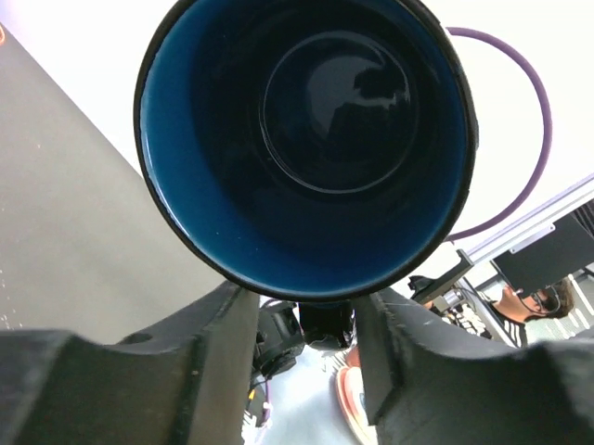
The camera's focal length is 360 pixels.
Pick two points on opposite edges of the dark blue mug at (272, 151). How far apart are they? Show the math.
Physical span ~ 8.7 cm
Edges: (138, 151), (474, 151)
Span in pixels = 474 - 138 = 336 px
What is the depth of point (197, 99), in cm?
11.5
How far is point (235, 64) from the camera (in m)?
0.123
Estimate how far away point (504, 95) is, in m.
0.689
